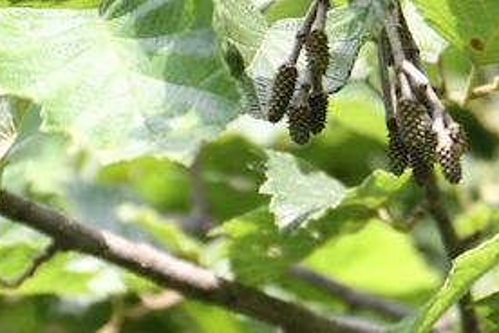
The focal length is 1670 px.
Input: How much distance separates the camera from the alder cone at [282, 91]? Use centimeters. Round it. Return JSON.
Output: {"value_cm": 46}
